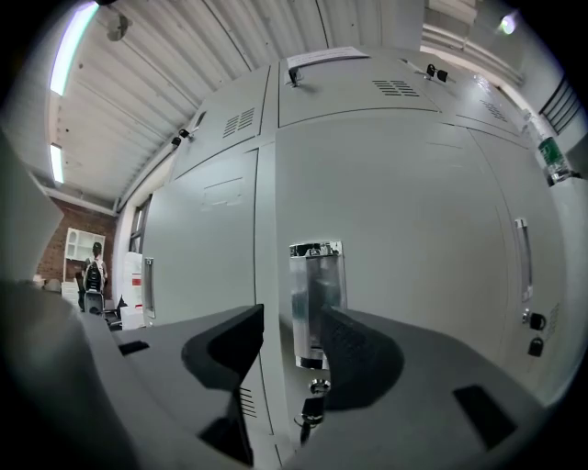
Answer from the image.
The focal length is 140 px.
Prompt: Locate a handle and estimate the distance from the camera (m).
Response: (316, 298), 0.106 m

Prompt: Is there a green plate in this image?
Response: No

Prompt: how far is it the surface at (287, 283) to the surface at (299, 335)
(in m)
Response: Roughly 0.048 m

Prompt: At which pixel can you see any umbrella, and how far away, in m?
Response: Not in frame

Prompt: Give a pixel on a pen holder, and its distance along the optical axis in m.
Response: Not in view

